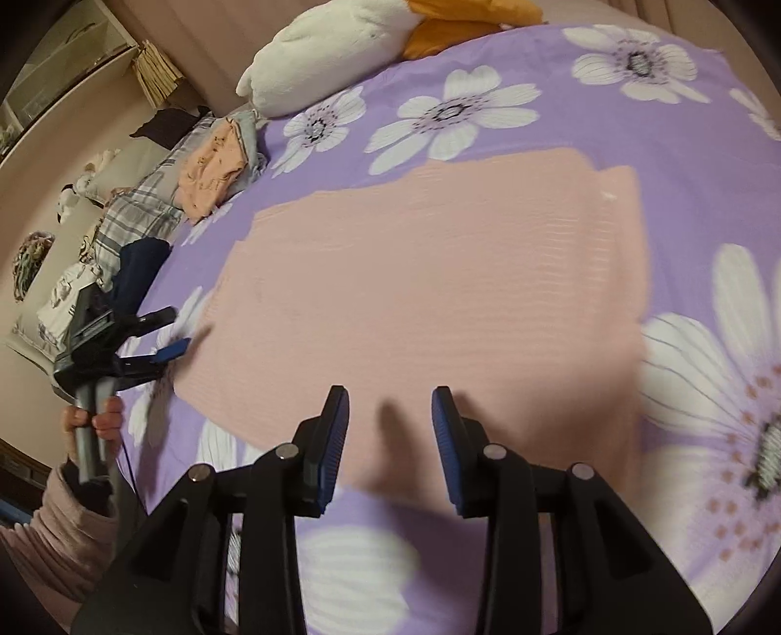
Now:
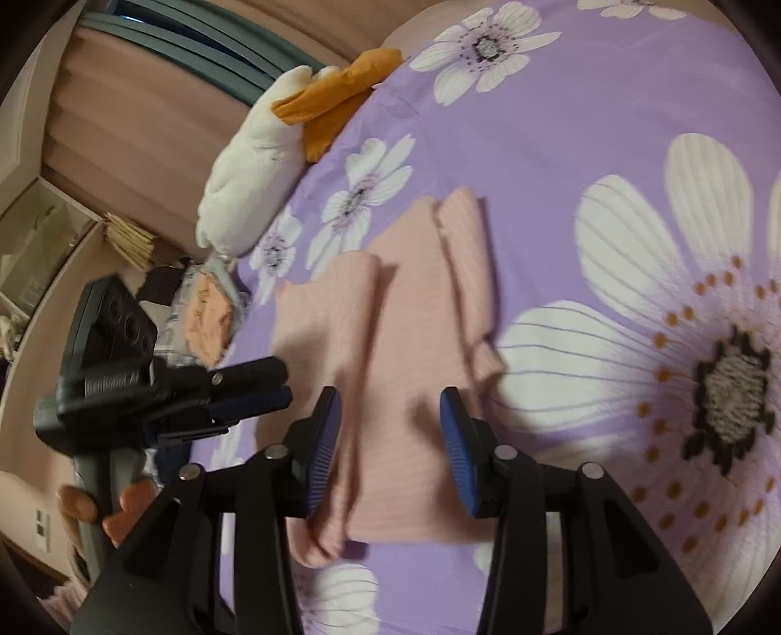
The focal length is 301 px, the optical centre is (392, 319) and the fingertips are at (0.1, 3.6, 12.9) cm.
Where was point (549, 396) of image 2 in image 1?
[677, 397]
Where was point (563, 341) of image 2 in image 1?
[694, 355]
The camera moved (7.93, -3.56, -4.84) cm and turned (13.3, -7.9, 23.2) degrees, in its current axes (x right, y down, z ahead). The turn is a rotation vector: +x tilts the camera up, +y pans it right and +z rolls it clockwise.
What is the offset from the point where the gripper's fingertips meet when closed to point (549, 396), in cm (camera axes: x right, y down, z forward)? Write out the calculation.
Match in image 1: (677, 397)
Lens distortion: too large to triangulate
Depth by eye: about 11.0 cm
Right of the camera: about 6.5 cm
Down from the camera: about 3.2 cm
Offset = (right, down, depth) - fingertips = (6.5, 3.2, 11.0) - (0.1, 3.6, 12.9) = (6.4, -0.4, -1.9) cm
Between the fingers? no
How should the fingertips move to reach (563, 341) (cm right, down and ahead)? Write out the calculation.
Match in image 1: (694, 355)
Lens distortion: too large to triangulate
Depth by eye: about 11.5 cm
Right of the camera: about 7.4 cm
Down from the camera: about 0.9 cm
Offset = (right, down, depth) - fingertips = (7.4, 0.9, 11.5) - (0.1, 3.6, 12.9) = (7.3, -2.7, -1.4) cm
Between the fingers? no
